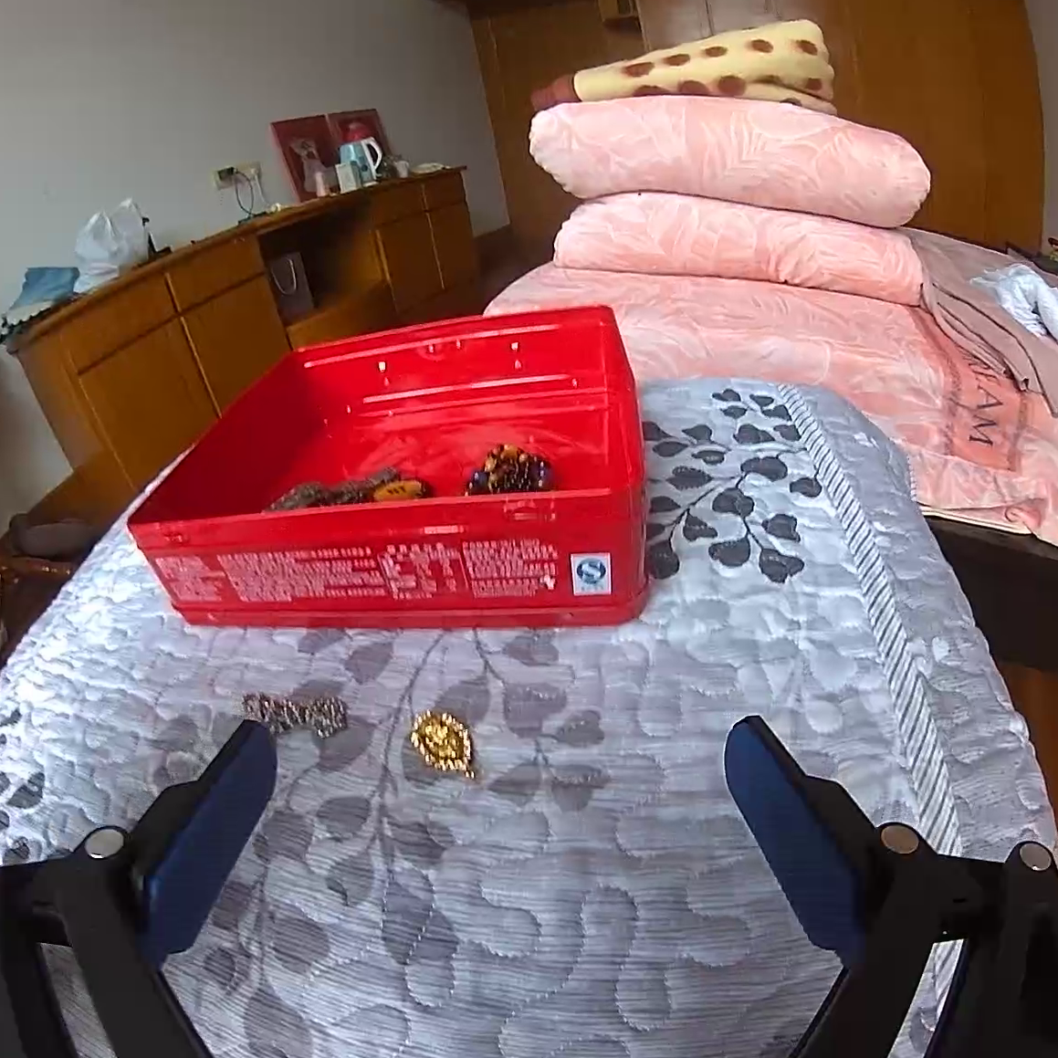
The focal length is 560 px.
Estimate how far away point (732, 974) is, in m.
0.12
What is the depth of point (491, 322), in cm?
36.7
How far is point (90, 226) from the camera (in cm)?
106.7
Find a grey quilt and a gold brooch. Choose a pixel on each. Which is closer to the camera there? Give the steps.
Grey quilt: at (592, 900), depth ≈ 14.7 cm
Gold brooch: at (444, 742), depth ≈ 19.7 cm
Depths: 14.7 < 19.7
Answer: grey quilt
